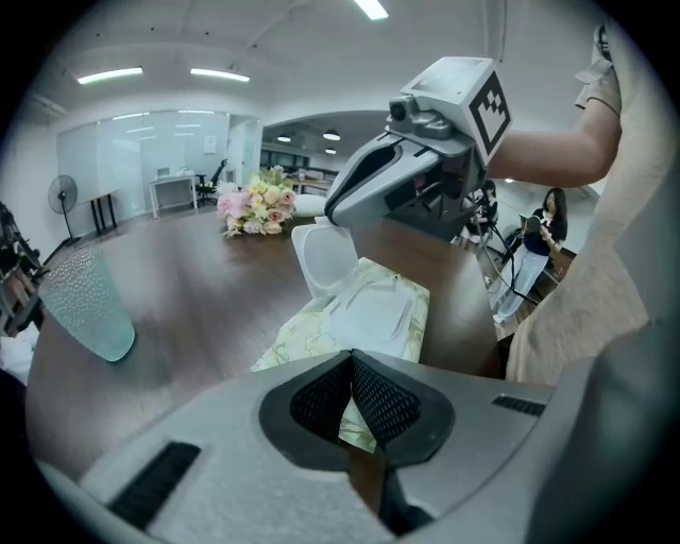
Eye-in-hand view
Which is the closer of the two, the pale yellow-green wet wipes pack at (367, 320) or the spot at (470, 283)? The pale yellow-green wet wipes pack at (367, 320) is in front.
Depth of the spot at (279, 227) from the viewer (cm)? I'd say 36.4 centimetres.
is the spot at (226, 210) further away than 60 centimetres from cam no
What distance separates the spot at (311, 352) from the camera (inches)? The spot at (311, 352) sits about 4.5 inches away.
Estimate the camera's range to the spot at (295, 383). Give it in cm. Depth: 6.5 centimetres.
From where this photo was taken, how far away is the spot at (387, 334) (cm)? Approximately 12.9 centimetres.
